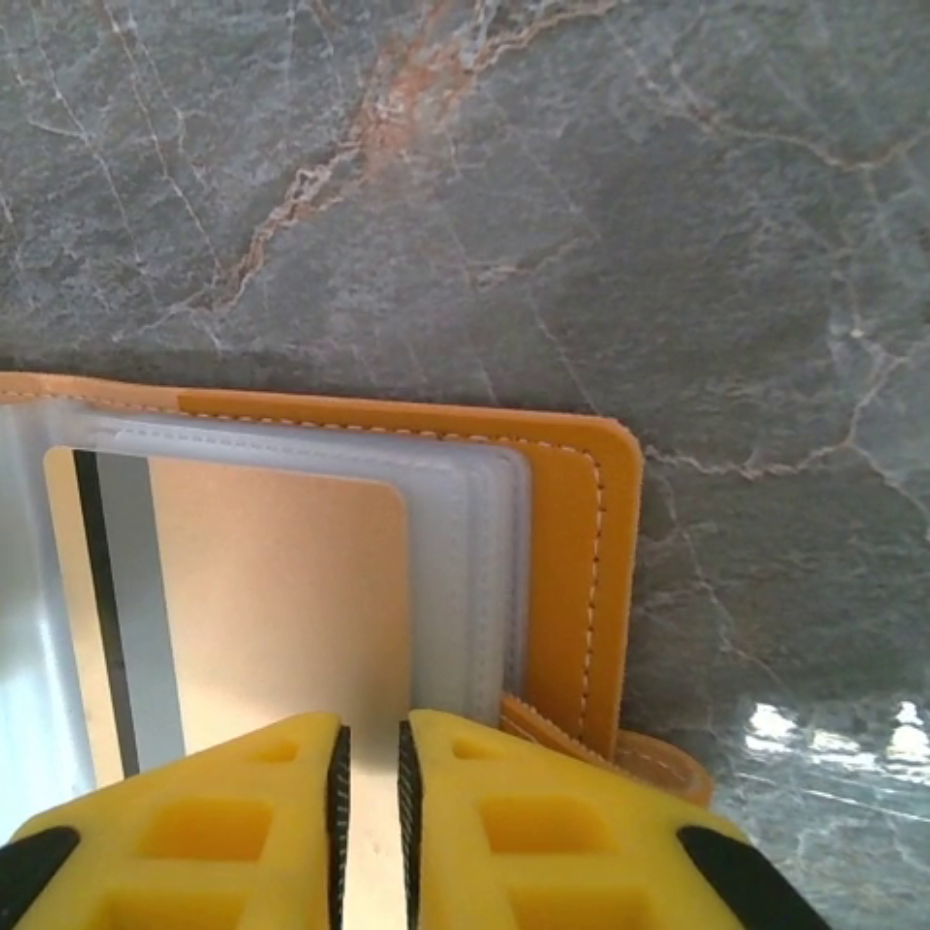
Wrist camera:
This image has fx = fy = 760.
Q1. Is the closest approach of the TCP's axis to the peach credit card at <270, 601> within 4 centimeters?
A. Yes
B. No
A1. A.

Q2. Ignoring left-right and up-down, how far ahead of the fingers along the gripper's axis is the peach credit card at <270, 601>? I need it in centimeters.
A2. 1.0 centimeters

